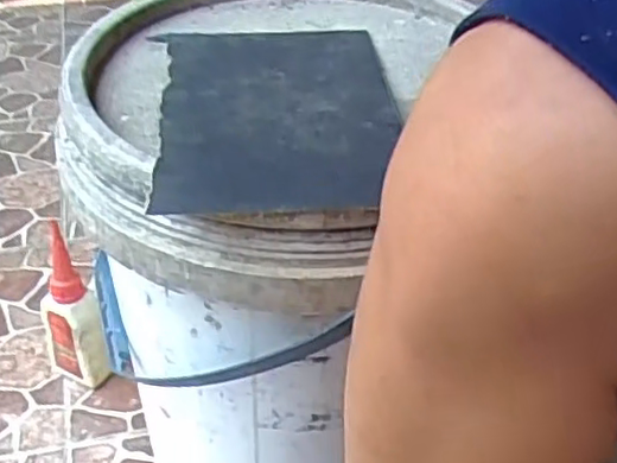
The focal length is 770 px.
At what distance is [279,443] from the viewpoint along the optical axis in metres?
0.53

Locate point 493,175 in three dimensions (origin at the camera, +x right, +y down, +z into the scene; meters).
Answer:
(0.047, -0.014, 0.199)

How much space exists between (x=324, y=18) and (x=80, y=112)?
216 millimetres

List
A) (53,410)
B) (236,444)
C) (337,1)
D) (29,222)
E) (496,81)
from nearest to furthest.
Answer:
(496,81), (236,444), (337,1), (53,410), (29,222)

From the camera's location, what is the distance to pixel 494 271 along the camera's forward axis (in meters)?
0.21

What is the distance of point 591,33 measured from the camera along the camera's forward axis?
188 millimetres

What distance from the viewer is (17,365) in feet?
2.58

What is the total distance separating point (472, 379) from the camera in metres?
0.24

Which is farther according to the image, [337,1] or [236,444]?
[337,1]

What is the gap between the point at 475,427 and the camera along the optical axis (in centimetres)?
26.4

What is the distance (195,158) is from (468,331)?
21.9 cm

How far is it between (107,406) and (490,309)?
0.61 meters

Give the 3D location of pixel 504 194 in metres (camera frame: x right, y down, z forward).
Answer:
(0.050, -0.010, 0.198)

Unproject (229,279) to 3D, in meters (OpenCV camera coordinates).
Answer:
(-0.041, 0.025, 0.404)

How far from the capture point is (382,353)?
267mm

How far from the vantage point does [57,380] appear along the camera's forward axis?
2.547 ft

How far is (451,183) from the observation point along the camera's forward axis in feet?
0.70

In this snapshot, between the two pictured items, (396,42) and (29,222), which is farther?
(29,222)

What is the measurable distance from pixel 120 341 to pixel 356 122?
0.25 metres

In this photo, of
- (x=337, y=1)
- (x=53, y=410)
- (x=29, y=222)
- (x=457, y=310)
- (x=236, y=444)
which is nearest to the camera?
(x=457, y=310)

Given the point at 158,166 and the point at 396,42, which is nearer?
the point at 158,166

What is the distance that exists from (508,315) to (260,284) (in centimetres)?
20.3

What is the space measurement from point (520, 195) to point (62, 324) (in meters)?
0.61
